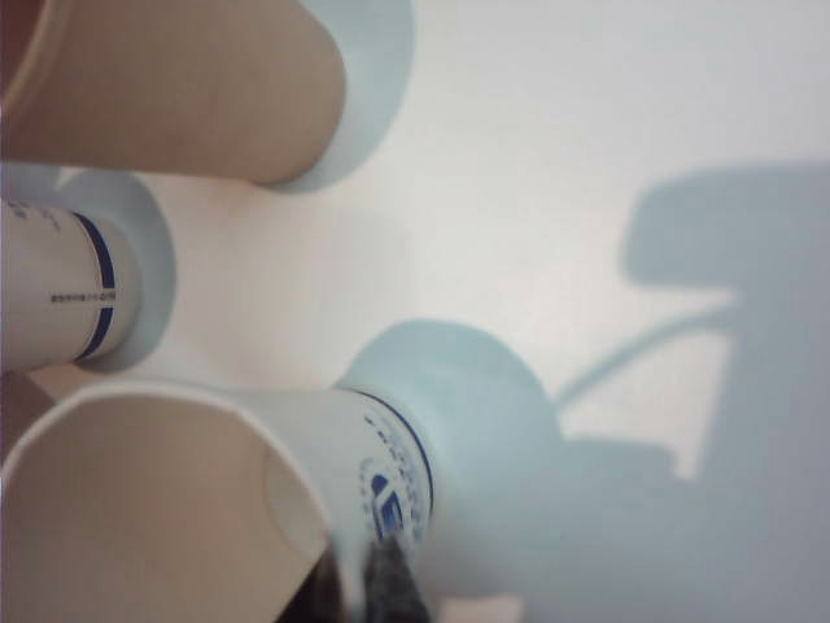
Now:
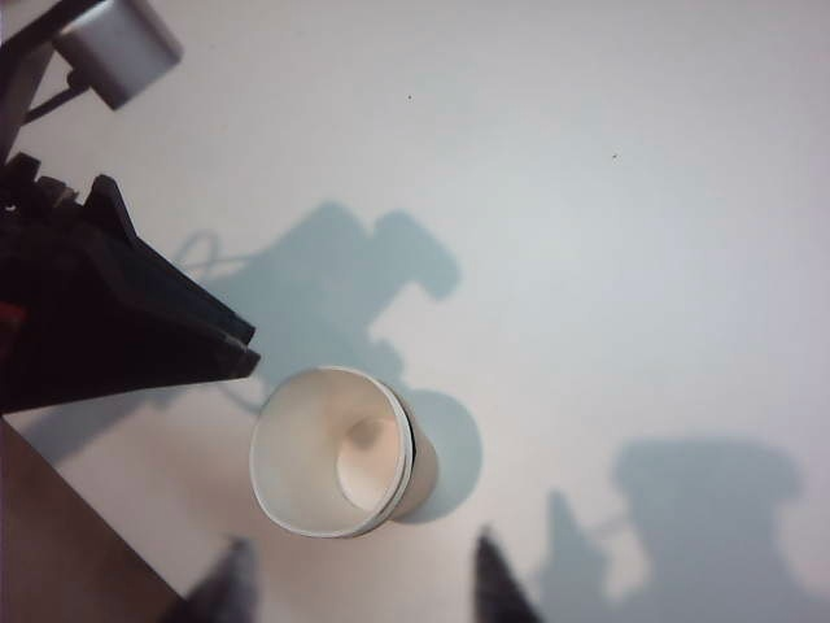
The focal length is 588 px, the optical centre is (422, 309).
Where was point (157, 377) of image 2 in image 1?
moved
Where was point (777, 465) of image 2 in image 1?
out of view
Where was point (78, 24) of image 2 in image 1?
moved
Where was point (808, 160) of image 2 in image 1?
out of view
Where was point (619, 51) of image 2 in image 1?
out of view
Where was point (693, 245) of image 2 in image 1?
out of view
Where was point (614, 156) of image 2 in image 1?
out of view
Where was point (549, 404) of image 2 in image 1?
out of view
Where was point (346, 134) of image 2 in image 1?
out of view
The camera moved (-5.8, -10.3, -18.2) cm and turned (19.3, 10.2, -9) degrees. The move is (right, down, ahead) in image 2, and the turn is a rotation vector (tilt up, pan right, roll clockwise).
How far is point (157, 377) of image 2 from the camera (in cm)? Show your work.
Same point in image 1: it moved, so can't triangulate
Depth by eye ≈ 20.8 cm
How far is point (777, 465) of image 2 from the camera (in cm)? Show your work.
Same point in image 1: out of view, so can't triangulate
Depth by eye ≈ 31.9 cm
